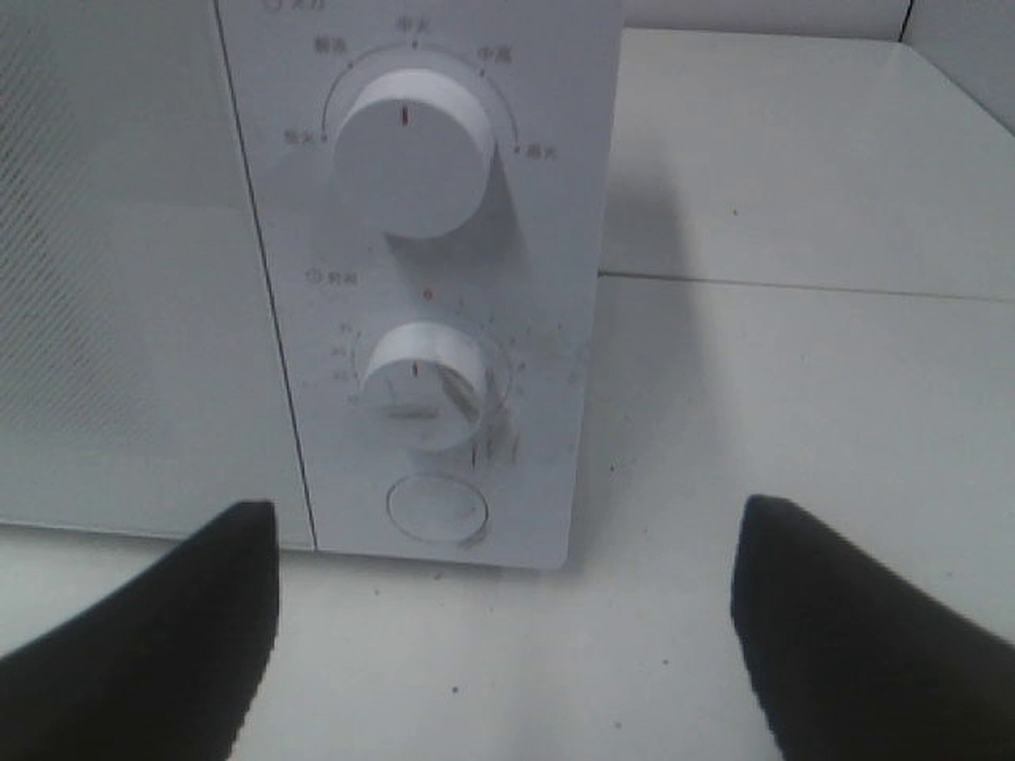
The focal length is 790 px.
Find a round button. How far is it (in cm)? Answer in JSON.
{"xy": [435, 508], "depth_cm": 27.8}
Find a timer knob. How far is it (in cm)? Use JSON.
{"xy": [414, 143], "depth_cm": 18.1}
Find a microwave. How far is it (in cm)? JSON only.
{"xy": [302, 225], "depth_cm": 21.5}
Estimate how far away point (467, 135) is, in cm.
17.9
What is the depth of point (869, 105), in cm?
79.1
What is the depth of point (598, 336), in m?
0.451
